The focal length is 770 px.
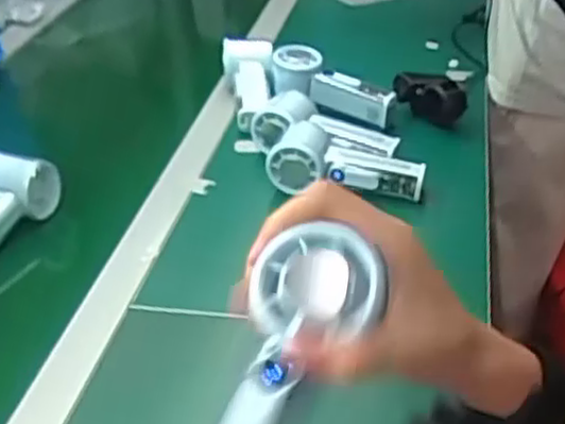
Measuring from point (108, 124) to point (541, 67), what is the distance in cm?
107.4

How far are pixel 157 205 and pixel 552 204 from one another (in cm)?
60.2

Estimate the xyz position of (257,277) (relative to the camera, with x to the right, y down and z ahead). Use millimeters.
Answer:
(-10, 29, 335)

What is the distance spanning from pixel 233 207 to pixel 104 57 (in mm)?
854

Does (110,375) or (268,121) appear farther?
(268,121)

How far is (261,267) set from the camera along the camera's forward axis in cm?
33.6

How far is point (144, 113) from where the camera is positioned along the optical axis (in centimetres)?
179.9

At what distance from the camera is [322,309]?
0.33 metres

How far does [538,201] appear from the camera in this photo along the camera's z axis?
1079 millimetres

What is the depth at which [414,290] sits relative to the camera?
340mm

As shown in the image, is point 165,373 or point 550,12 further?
point 550,12

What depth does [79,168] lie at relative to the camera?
1809mm

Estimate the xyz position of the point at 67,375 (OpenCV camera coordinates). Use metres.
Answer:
(-0.168, 0.130, 0.622)

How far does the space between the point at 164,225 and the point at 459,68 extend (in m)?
0.51

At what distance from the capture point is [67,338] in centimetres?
64.7

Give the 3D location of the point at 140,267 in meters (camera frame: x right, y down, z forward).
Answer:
(-0.128, 0.052, 0.727)

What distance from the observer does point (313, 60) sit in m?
0.94

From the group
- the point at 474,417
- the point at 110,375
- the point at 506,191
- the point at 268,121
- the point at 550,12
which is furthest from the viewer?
the point at 506,191

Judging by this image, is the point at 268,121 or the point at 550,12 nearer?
the point at 268,121

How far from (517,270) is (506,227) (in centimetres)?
9.7

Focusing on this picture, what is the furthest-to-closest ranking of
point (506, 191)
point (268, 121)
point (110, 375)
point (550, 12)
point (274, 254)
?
point (506, 191), point (550, 12), point (268, 121), point (110, 375), point (274, 254)

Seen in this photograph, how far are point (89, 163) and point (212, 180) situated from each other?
1.05 metres

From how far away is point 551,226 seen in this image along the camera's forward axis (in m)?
1.12
